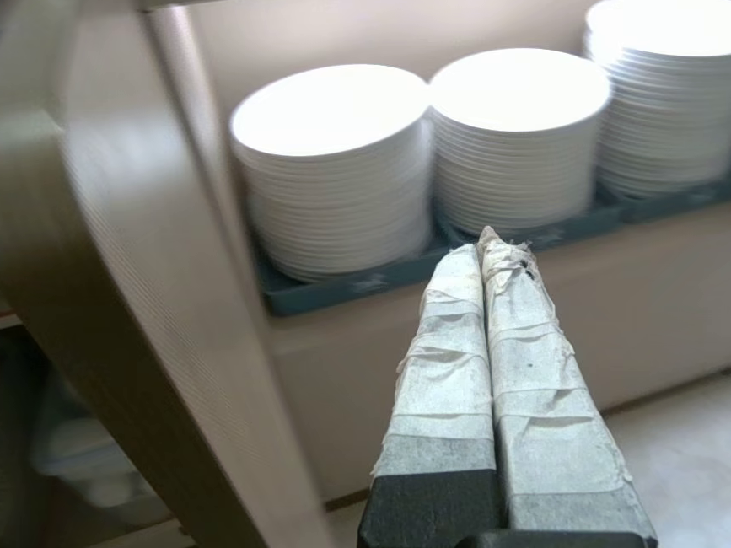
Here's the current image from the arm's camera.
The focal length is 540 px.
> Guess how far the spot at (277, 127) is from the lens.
0.683 meters
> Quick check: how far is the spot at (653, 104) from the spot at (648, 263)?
0.227 meters
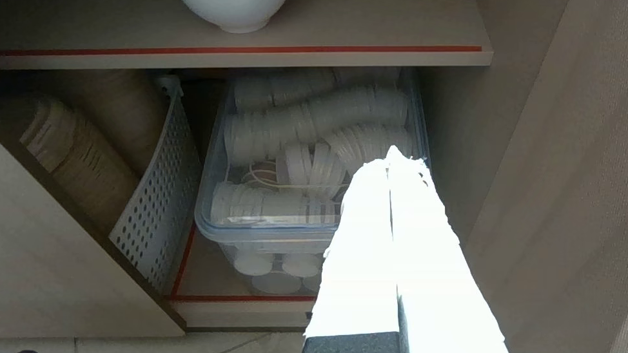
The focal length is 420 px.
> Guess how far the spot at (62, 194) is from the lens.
0.402 meters
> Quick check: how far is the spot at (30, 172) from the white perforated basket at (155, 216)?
0.297 meters
